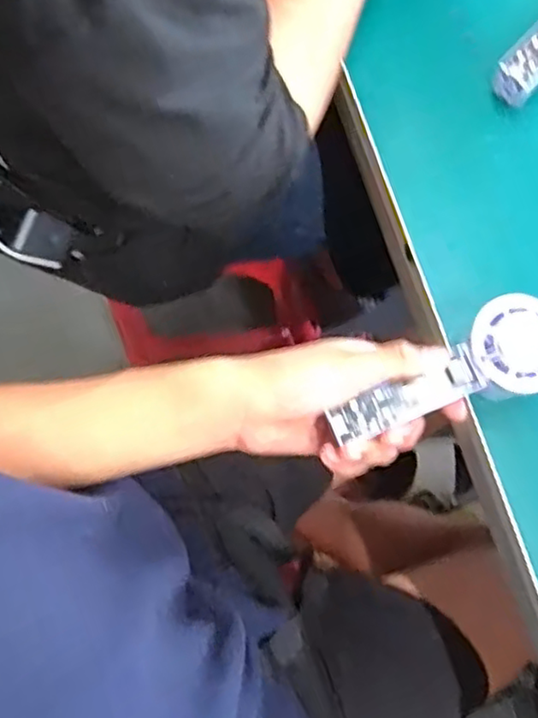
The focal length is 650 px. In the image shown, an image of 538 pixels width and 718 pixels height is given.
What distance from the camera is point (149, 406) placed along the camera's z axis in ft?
1.285

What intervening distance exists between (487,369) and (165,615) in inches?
8.77

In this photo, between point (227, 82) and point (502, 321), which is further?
point (502, 321)

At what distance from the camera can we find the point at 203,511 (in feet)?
1.873

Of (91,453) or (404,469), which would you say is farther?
(404,469)

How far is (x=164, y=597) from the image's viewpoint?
1.224ft

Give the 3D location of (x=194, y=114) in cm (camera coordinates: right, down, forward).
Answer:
(-3.9, -12.7, 33.3)

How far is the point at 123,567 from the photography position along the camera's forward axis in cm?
35.6

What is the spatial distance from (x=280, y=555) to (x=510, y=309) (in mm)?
328

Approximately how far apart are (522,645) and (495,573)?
6.6 cm

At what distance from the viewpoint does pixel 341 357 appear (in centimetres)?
38.5

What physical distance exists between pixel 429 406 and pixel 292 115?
193 mm

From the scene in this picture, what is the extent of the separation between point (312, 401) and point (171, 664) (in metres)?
0.149

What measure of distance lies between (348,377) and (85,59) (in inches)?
8.51

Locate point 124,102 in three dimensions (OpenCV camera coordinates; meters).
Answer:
(-0.072, -0.127, 0.319)

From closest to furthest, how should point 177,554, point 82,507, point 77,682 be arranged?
point 77,682 < point 82,507 < point 177,554

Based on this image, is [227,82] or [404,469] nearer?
[227,82]

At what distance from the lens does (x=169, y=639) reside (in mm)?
350

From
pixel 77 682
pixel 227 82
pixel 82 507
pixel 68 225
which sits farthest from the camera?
pixel 68 225

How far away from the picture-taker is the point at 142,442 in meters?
0.396

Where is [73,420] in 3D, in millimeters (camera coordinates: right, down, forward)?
(-112, 34, 392)

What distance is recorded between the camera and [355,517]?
0.841 metres

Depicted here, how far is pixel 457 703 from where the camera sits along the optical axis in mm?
607
